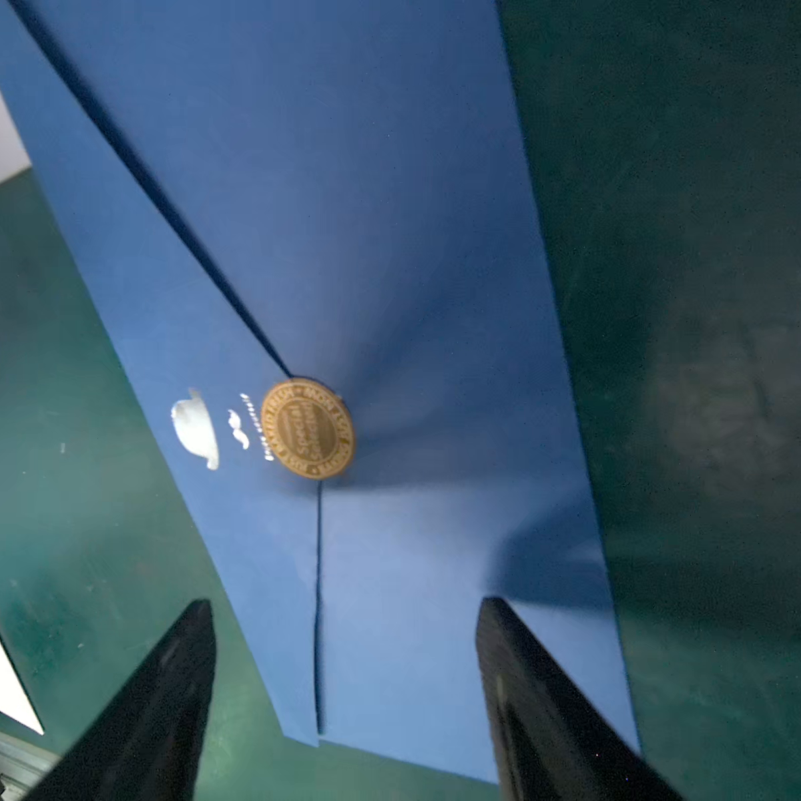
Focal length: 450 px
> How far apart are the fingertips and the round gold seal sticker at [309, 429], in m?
0.042
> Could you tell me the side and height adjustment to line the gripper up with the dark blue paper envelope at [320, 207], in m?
0.004 to the left, 0.076 up
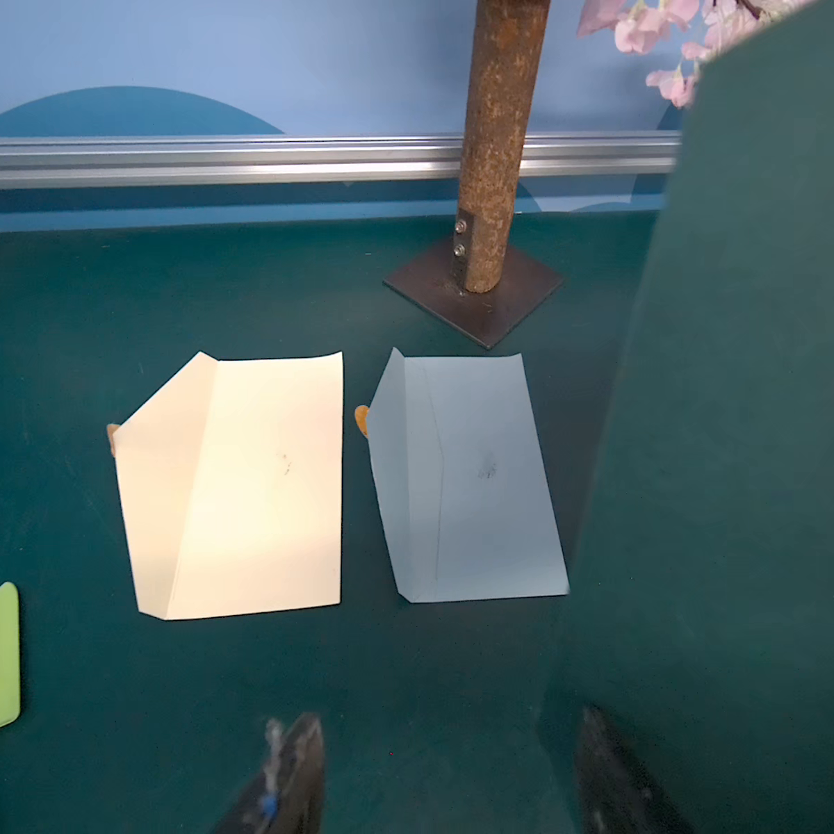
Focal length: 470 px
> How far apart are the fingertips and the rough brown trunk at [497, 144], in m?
0.381
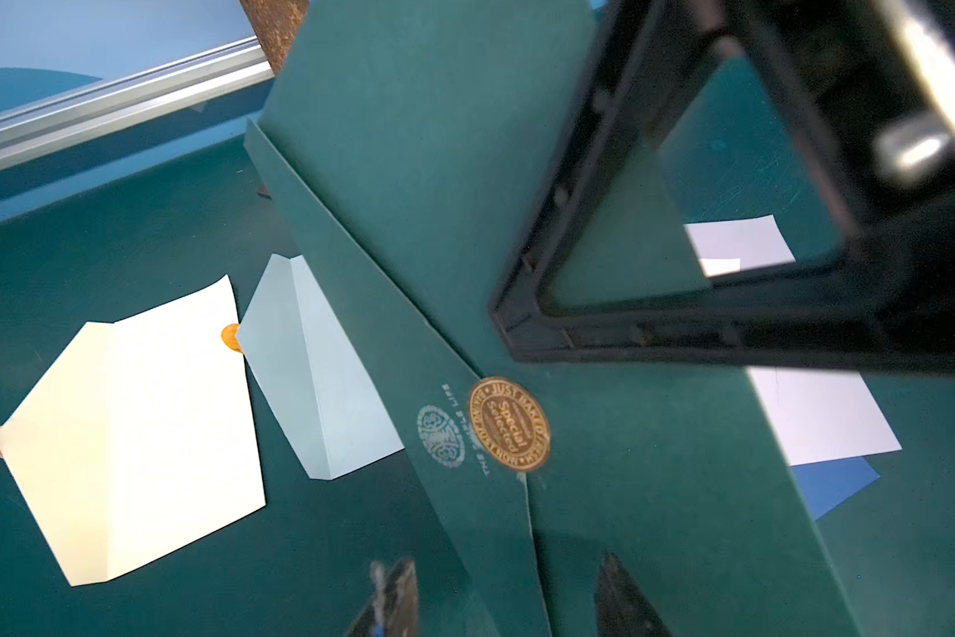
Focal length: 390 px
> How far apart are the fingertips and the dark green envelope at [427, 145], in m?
0.100
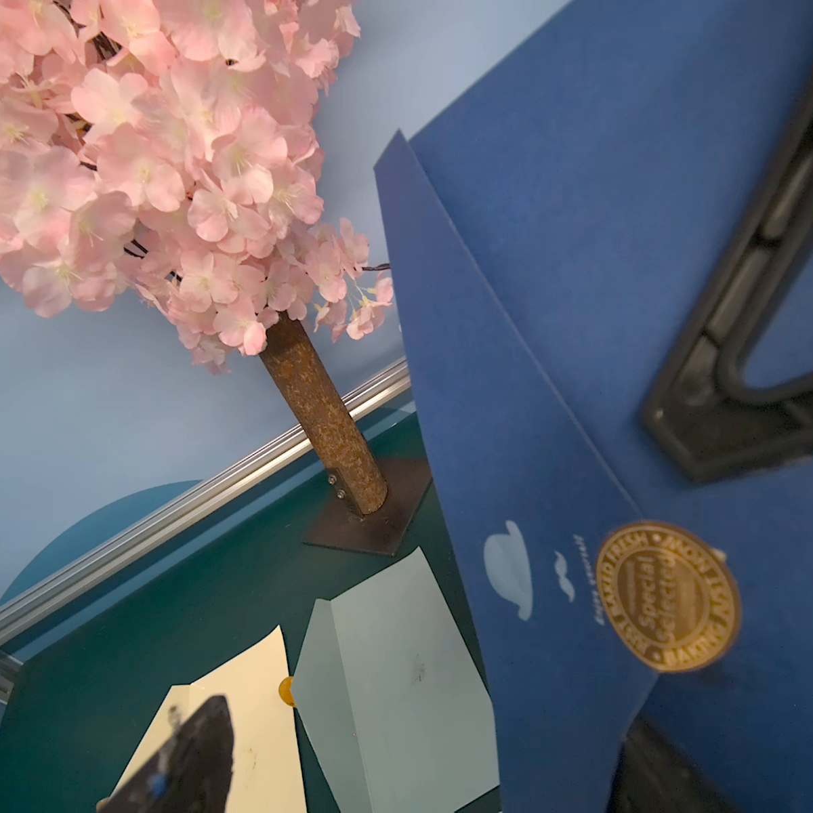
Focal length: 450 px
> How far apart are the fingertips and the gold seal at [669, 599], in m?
0.054
